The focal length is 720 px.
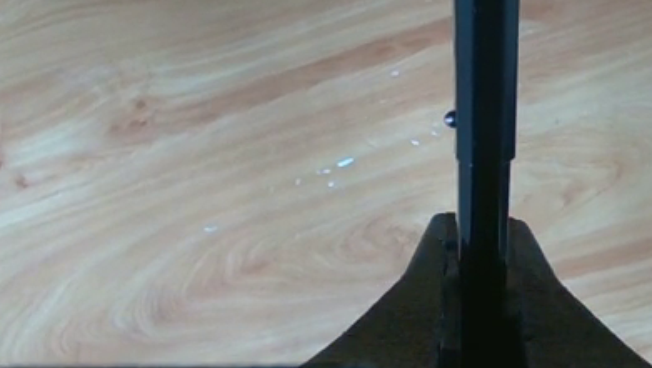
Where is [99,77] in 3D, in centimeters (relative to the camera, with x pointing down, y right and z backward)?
(-6.2, -12.5, -44.5)

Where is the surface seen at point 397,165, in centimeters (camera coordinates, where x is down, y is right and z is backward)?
(-1.0, 3.8, -37.5)

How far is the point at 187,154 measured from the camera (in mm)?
416

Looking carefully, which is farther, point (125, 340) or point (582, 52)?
point (125, 340)

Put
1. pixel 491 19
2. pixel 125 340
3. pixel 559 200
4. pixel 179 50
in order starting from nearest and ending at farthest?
1. pixel 491 19
2. pixel 559 200
3. pixel 125 340
4. pixel 179 50

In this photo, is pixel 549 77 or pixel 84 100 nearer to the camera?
pixel 549 77

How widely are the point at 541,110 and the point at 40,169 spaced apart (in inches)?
10.98

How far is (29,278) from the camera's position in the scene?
43.1 centimetres

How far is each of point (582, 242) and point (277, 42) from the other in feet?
0.654

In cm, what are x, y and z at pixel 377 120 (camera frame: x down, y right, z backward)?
(-3.4, 2.8, -38.3)

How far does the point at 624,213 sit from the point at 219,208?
0.210 metres

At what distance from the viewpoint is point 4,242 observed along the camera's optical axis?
1.449ft

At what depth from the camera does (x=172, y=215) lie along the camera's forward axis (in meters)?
0.411

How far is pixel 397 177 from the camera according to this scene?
14.69 inches

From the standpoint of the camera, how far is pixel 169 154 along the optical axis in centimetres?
42.0

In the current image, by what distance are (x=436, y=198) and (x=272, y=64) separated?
4.76 inches

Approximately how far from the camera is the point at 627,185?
1.089ft

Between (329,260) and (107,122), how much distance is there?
15.4 centimetres

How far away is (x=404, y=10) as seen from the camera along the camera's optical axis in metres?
0.391

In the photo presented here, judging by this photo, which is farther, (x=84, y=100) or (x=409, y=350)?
(x=84, y=100)

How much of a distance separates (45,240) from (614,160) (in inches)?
12.07

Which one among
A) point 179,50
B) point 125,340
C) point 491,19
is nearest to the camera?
point 491,19

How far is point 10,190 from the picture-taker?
0.448 meters
